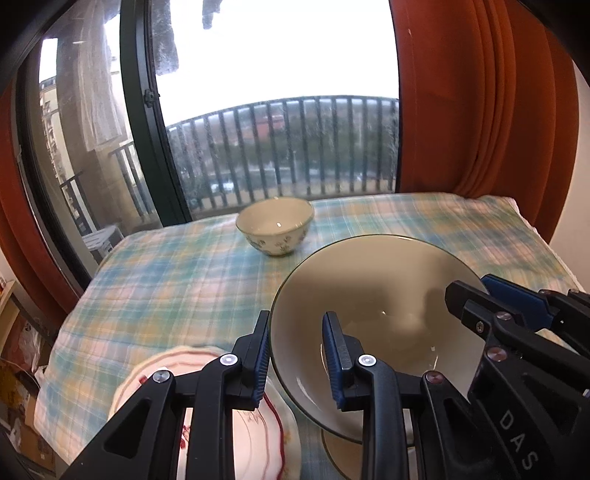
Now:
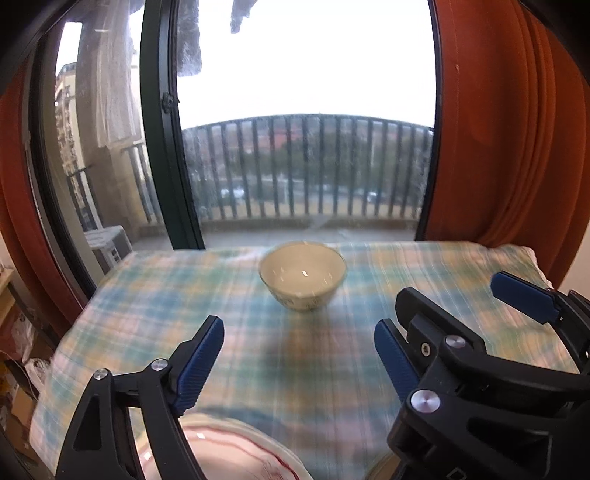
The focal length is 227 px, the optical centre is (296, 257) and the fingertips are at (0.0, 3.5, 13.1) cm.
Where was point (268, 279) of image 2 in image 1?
[244, 227]
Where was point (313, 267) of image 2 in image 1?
[286, 218]
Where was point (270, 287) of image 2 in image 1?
[245, 233]
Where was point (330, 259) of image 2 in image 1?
[300, 208]
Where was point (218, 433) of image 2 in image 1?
[195, 356]
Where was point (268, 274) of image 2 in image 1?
[244, 224]
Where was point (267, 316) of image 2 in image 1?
[247, 265]
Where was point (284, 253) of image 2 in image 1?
[260, 209]
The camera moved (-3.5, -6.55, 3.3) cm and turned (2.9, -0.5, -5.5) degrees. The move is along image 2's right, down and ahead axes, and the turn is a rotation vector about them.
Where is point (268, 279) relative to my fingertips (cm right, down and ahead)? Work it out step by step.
Match in image 1: (244, 227)
Lens distortion: small
With the camera's turn undone = (244, 227) rotated by (-2.9, 0.5, 5.5) degrees = (249, 234)
Parallax in y = 234 - 279 = -45 px
Pixels from centre = 234 - 257 = -23 px
Depth = (focal length * move down - pixels from centre * move ahead) / parallax = (227 * (-6.55) - (-23) * 3.3) / (-45) = (-1486.85 - (-75.9)) / (-45) = -1410.95 / (-45) = 31.4 cm
Right of the camera = (x - centre x) * depth / focal length = (268 - 296) * 31.4 / 227 = -3.9 cm
Down from the camera = (y - centre y) * depth / focal length = (279 - 257) * 31.4 / 227 = 3.0 cm
Offset = (right, down, depth) - fingertips = (-3.9, 3.0, 31.4) - (0.0, 3.5, 13.1) = (-3.9, -0.5, 18.3) cm
Between the fingers? no
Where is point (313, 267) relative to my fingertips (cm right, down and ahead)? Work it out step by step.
Match in image 1: (286, 218)
Lens distortion: small
With the camera's turn undone = (286, 218) rotated by (-2.9, 0.5, 5.5) degrees = (291, 229)
Parallax in y = 229 - 267 = -38 px
Pixels from centre = 229 - 257 = -28 px
Depth = (focal length * move down - pixels from centre * move ahead) / parallax = (227 * (-6.55) - (-28) * 3.3) / (-38) = (-1486.85 - (-92.4)) / (-38) = -1394.45 / (-38) = 36.7 cm
Right of the camera = (x - centre x) * depth / focal length = (313 - 296) * 36.7 / 227 = 2.7 cm
Down from the camera = (y - centre y) * depth / focal length = (267 - 257) * 36.7 / 227 = 1.6 cm
Offset = (right, down, depth) - fingertips = (2.7, 1.6, 36.7) - (0.0, 3.5, 13.1) = (2.7, -1.9, 23.6) cm
Between the fingers? no
